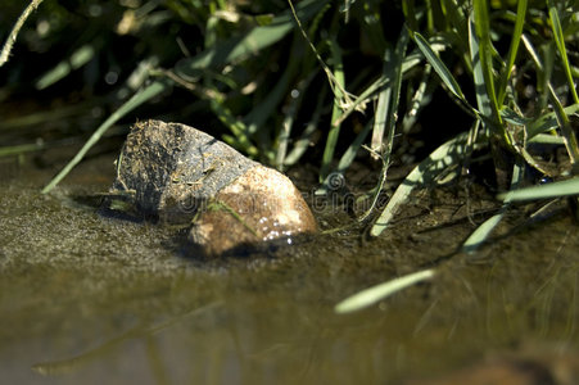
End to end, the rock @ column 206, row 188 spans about 0.101 metres.
